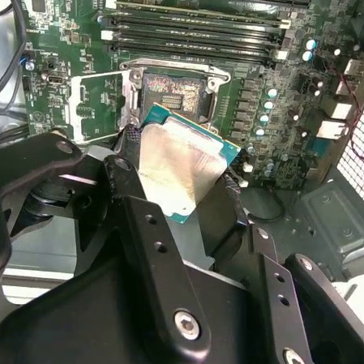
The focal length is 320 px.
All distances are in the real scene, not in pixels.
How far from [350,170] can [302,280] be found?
22.8 centimetres

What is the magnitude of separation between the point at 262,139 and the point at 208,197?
21.0 centimetres

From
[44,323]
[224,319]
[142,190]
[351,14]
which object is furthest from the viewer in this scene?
[351,14]

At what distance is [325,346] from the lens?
0.094m

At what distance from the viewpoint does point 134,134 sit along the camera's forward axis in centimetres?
13.7

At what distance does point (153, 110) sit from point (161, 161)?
0.072 ft

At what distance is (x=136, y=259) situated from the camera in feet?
0.237

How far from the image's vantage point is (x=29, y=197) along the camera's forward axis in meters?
0.097

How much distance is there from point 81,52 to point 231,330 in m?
0.276

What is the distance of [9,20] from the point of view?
0.274 m

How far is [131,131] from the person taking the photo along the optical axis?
0.139 metres

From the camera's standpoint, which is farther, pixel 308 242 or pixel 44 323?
pixel 308 242

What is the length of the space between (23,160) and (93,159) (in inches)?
1.25

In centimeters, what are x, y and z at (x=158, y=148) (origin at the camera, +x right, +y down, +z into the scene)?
(-1.0, -1.4, 14.0)

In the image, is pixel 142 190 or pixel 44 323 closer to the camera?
pixel 44 323

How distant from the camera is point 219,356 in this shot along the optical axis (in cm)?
6.7

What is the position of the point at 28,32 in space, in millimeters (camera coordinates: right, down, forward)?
(-134, -131, 270)

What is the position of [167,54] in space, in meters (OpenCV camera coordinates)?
(-0.013, -0.113, 0.287)

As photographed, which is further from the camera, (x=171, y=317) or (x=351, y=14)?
(x=351, y=14)

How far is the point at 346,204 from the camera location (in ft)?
0.960

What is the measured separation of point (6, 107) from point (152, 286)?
1.064 feet

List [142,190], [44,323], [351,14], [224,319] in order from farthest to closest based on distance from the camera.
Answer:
[351,14] → [142,190] → [224,319] → [44,323]

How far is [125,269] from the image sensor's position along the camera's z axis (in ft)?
0.247
